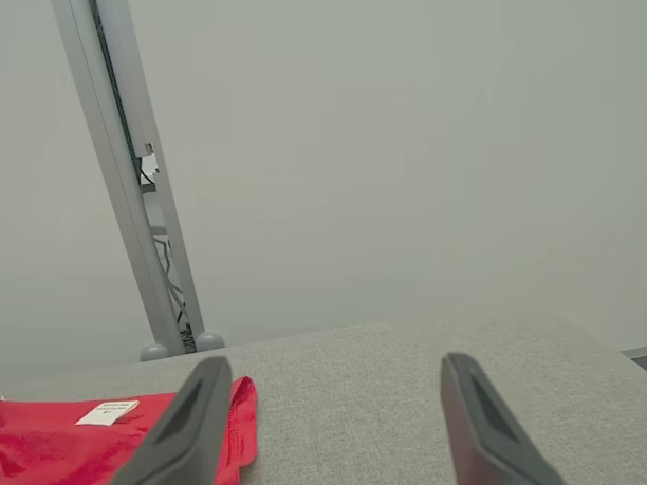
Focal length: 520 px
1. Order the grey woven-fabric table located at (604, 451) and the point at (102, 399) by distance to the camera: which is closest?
The grey woven-fabric table located at (604, 451).
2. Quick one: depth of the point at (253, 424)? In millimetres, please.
About 310 millimetres.
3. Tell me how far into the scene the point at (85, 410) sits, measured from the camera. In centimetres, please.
About 33.3 centimetres.
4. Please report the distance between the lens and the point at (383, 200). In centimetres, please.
About 70.5 centimetres.
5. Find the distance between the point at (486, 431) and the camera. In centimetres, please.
About 8.0 centimetres.
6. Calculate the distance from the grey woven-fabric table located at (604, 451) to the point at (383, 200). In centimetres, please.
About 46.8 centimetres.
